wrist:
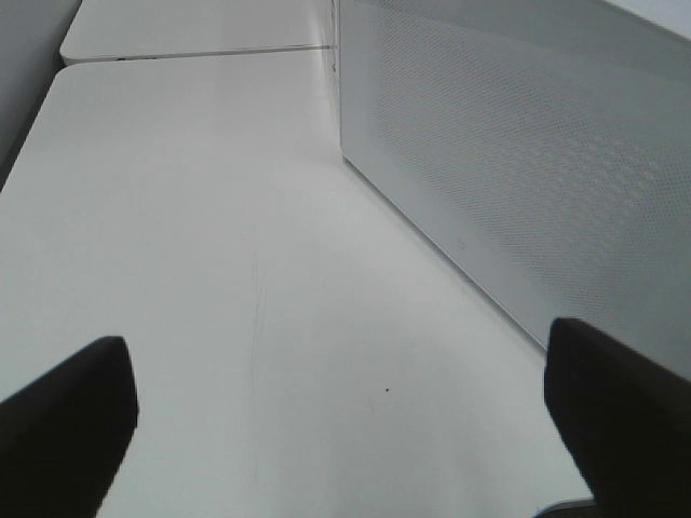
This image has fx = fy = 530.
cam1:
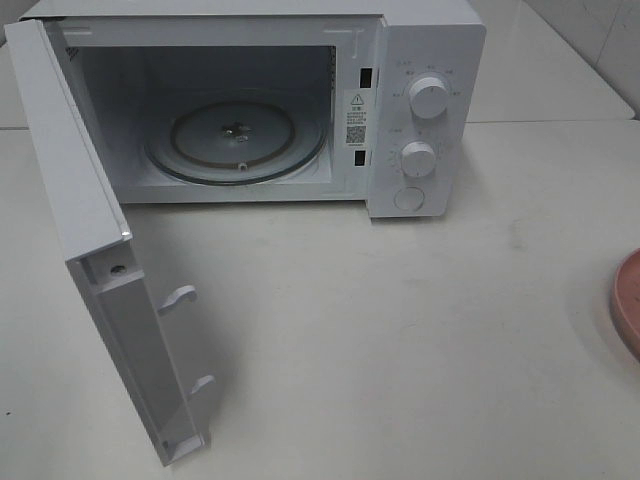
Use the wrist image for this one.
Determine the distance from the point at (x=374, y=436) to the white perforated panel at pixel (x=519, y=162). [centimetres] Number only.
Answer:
20.3
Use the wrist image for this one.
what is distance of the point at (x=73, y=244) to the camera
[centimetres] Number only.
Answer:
47.8
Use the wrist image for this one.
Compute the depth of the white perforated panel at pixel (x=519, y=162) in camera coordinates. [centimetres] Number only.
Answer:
33.0
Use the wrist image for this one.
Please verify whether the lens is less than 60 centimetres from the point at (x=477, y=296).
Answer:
Yes.
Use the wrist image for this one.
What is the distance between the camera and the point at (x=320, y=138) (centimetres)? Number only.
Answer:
57.0
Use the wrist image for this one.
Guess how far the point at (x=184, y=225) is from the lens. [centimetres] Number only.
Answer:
49.2
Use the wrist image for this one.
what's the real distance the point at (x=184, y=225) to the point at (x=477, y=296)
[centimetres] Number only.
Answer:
26.9
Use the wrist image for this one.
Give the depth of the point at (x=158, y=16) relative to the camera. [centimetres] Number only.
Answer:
75.4
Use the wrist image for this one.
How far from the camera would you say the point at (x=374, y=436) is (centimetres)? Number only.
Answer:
36.1
